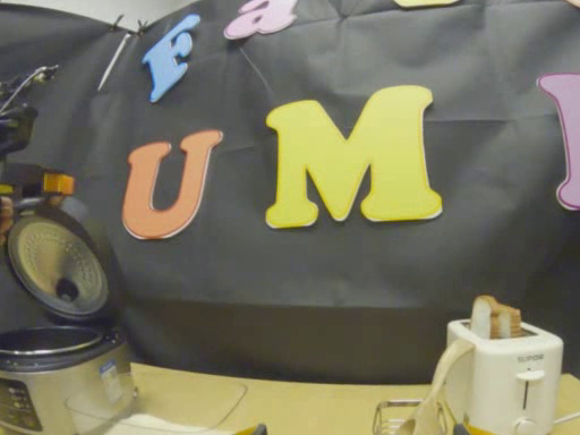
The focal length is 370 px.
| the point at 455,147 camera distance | 64.4 cm |
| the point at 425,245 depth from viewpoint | 62.9 cm |
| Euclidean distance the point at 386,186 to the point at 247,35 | 63.7 cm |
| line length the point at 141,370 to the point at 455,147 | 85.9 cm |
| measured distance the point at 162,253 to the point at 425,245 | 57.2 cm |
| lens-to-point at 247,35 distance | 91.5 cm |
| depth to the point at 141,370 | 75.2 cm |
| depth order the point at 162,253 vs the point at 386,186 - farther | The point at 162,253 |
